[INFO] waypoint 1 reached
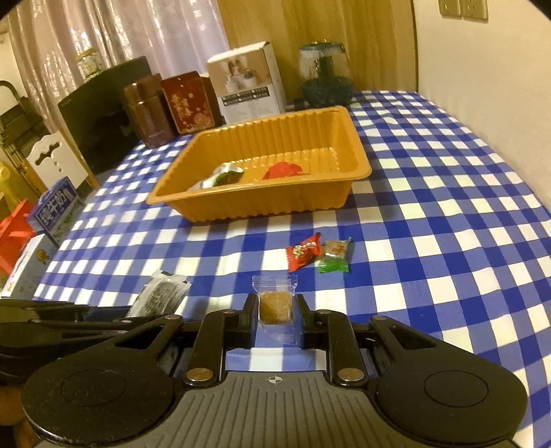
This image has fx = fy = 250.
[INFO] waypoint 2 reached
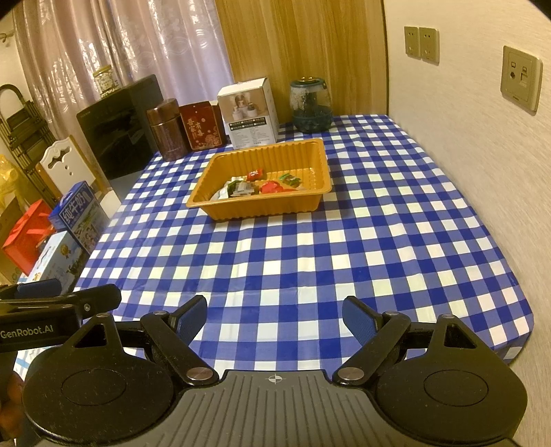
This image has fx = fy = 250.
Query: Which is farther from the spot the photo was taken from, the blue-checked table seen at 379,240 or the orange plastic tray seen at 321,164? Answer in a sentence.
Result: In this photo, of the blue-checked table seen at 379,240 and the orange plastic tray seen at 321,164, the more distant one is the orange plastic tray.
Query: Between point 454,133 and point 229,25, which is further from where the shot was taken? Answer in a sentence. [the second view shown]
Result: Of point 229,25 and point 454,133, the more distant from the viewpoint is point 229,25.
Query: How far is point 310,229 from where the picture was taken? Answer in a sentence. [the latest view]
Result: The estimated depth of point 310,229 from the camera is 17.9 inches.
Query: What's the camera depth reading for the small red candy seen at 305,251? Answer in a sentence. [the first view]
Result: The small red candy seen at 305,251 appears at a camera distance of 10.0 inches.
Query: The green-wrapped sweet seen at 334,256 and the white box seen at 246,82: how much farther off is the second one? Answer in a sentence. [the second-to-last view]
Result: Measured from the camera, the white box seen at 246,82 sits behind the green-wrapped sweet seen at 334,256 by 9.5 inches.
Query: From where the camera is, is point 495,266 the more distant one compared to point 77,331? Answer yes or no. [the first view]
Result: Yes
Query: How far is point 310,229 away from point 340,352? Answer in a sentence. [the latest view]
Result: The actual distance between point 310,229 and point 340,352 is close to 9.0 inches.
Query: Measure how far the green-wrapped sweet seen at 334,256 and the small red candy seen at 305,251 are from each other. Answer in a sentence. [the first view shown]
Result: The green-wrapped sweet seen at 334,256 and the small red candy seen at 305,251 are 1.2 inches apart.
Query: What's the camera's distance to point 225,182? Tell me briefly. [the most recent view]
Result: Point 225,182 is at a depth of 24.3 inches.
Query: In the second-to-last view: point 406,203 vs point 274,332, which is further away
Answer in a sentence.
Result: Between point 406,203 and point 274,332, the more distant from the lens is point 406,203.
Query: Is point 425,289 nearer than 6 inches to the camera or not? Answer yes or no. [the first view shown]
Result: No
